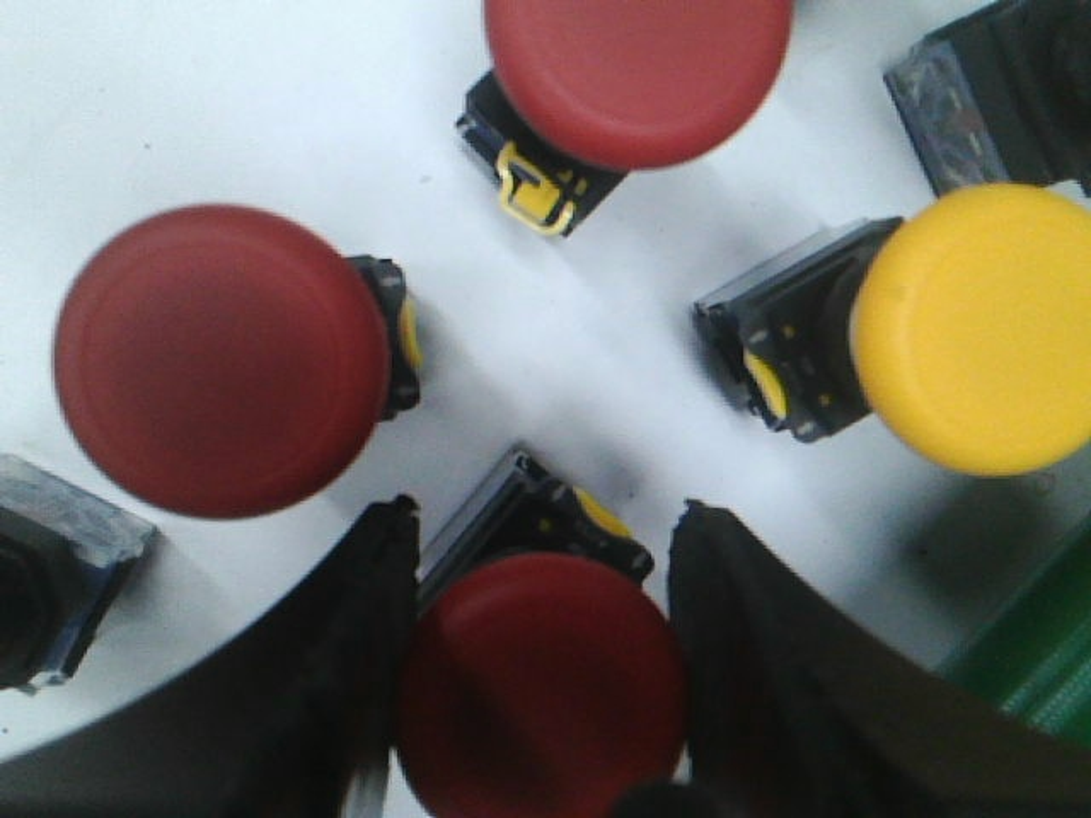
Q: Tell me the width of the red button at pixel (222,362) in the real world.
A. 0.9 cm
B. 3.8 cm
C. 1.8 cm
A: B
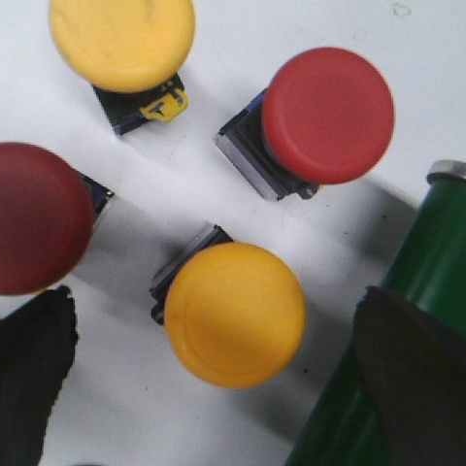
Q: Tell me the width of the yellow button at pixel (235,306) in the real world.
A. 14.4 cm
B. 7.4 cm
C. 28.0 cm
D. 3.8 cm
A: D
